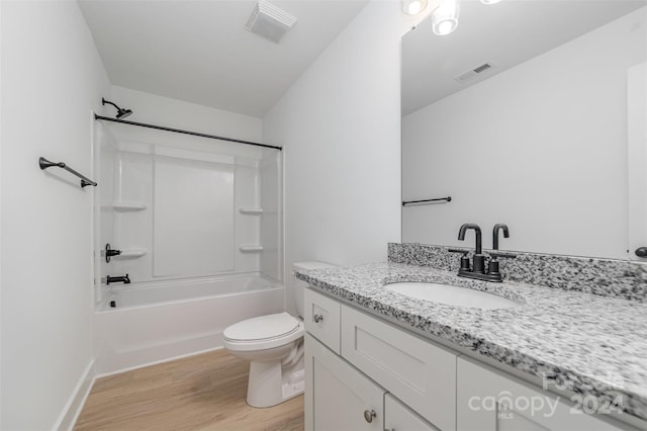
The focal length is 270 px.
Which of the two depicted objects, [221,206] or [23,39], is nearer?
[23,39]

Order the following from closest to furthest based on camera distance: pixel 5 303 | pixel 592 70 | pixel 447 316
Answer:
pixel 447 316 < pixel 592 70 < pixel 5 303

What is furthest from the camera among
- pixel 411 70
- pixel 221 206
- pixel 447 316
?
pixel 221 206

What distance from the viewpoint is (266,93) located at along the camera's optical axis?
2717 millimetres

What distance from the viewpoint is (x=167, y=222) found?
281 cm

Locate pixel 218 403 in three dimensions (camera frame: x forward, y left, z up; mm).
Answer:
(1588, 621, -1114)

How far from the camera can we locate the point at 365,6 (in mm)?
1646

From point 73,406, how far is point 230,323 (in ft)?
3.52

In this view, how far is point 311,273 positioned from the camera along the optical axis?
3.45 ft

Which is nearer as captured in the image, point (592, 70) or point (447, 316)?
point (447, 316)

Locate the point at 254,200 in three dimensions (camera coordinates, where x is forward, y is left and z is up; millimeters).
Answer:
(3342, 865, 183)

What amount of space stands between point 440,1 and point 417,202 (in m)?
0.92

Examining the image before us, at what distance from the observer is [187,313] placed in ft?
7.15

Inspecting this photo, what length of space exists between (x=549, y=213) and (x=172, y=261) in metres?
3.07

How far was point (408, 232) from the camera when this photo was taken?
1341 mm

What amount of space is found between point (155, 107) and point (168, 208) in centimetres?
105

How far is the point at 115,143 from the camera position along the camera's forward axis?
8.21ft

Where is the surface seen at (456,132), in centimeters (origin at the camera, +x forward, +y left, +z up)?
(116, -57, 36)

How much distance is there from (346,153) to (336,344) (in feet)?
4.05

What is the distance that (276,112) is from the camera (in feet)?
9.64

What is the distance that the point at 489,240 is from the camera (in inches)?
39.7

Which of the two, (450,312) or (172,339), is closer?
(450,312)

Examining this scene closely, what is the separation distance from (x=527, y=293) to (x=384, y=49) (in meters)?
1.40
